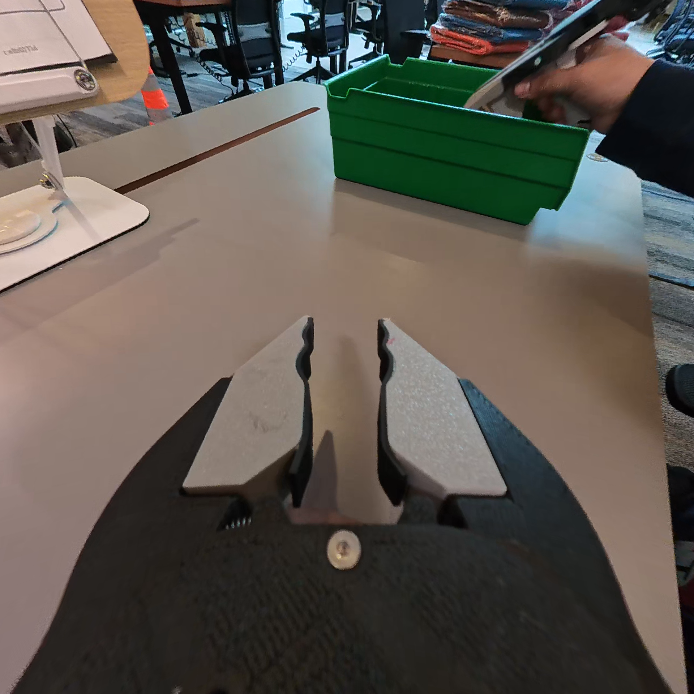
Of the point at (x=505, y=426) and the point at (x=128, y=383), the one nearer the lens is the point at (x=505, y=426).
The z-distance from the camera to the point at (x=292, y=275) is 285 millimetres.
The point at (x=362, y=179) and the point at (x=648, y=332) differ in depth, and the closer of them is the point at (x=648, y=332).
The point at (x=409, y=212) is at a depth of 366 millimetres.
